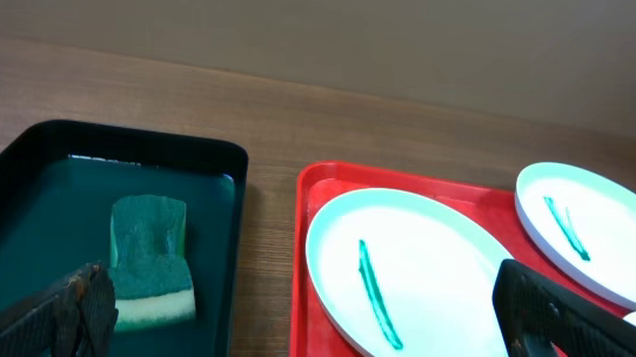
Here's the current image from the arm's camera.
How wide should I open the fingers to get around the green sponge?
4.4 cm wide.
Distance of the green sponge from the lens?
I'd say 23.5 cm.
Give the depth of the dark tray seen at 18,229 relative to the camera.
The camera is 27.3 cm from the dark tray seen at 18,229.
